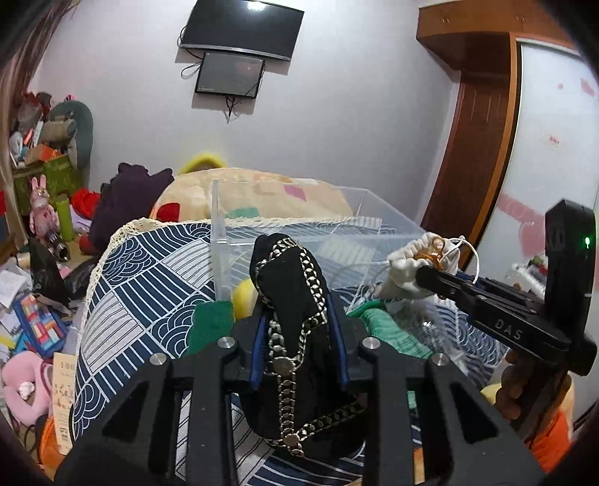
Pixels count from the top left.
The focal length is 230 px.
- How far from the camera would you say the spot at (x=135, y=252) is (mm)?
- It's roughly 248 mm from the lens.
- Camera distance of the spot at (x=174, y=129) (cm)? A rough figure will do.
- Its depth is about 121 cm.
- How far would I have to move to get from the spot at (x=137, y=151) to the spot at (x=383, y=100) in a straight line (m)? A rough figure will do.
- 1.91 m or so.
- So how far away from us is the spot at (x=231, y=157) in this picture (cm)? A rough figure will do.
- Depth: 145 cm.
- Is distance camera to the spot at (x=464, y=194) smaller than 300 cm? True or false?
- true
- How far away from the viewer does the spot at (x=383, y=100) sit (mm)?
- The depth is 1552 mm.
